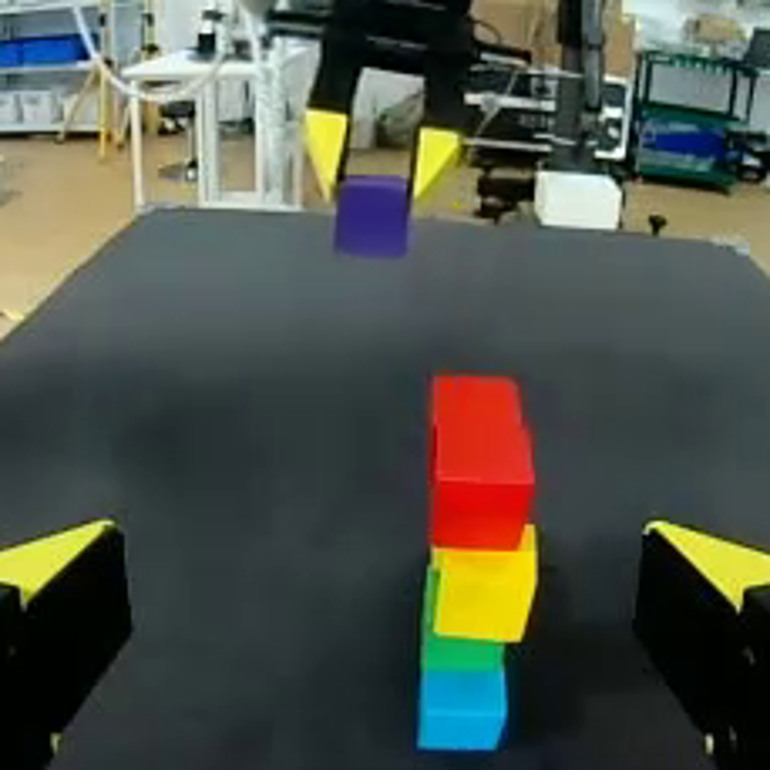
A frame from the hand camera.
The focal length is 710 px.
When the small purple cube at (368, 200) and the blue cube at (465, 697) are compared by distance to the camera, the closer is the blue cube.
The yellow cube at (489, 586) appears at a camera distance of 8.2 in.
